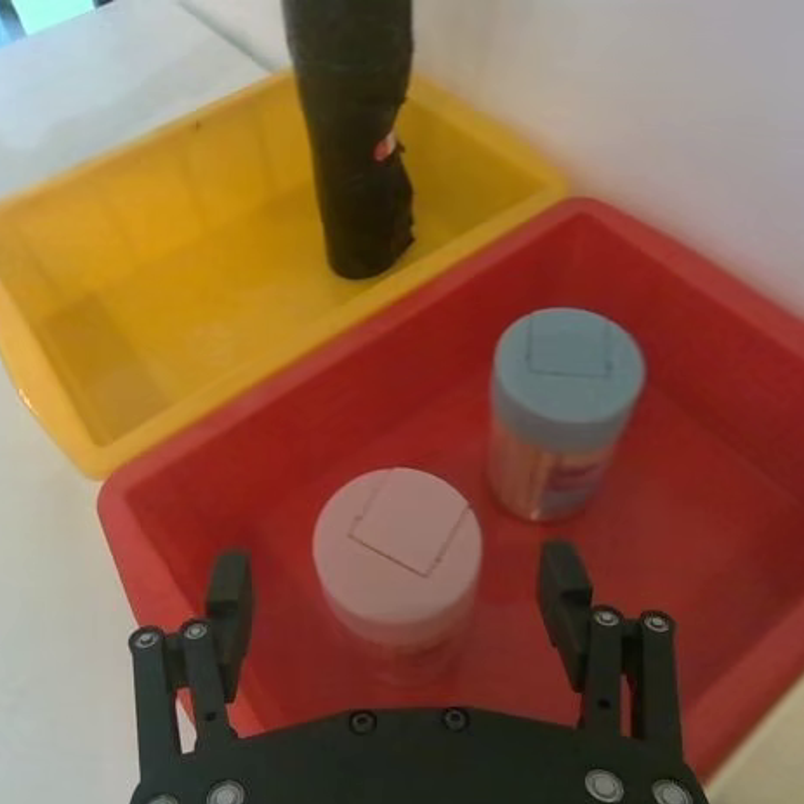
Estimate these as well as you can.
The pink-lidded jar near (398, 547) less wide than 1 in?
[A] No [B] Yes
[A]
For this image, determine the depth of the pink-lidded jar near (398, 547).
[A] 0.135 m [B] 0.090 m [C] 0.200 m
[C]
